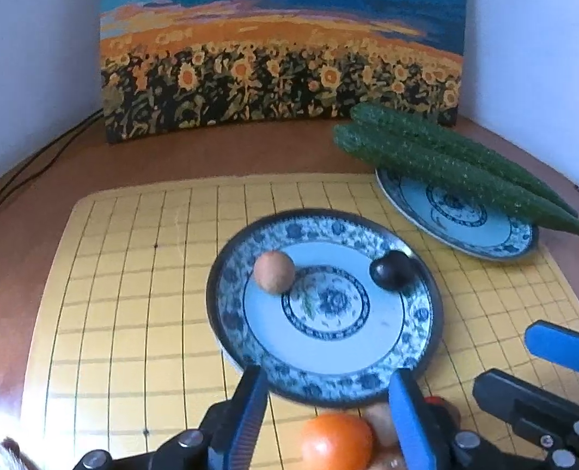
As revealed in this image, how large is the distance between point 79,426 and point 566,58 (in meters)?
0.702

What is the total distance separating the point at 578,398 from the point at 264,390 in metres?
0.245

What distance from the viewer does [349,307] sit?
0.673ft

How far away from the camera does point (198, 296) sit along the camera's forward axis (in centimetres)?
20.8

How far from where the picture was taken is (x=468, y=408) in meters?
0.161

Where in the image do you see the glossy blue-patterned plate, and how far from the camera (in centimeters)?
(323,381), 16.6 centimeters

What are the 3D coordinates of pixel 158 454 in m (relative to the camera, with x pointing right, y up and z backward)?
(-0.034, -0.051, -0.064)

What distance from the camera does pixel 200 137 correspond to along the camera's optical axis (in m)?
0.362

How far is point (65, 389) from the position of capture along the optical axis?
153mm

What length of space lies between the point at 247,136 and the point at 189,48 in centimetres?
13.0

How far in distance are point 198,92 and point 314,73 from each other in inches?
5.50

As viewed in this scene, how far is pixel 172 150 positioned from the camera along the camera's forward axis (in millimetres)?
340

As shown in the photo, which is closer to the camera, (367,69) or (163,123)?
(163,123)

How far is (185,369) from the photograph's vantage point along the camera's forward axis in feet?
0.564

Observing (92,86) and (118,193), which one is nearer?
(118,193)

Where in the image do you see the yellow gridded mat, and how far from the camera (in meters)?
[121,326], 0.187 meters

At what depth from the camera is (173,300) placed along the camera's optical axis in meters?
0.204

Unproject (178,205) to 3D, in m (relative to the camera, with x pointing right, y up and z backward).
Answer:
(-0.093, 0.027, -0.270)

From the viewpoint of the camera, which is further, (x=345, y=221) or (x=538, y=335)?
(x=345, y=221)

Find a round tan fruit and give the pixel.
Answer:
(273, 272)
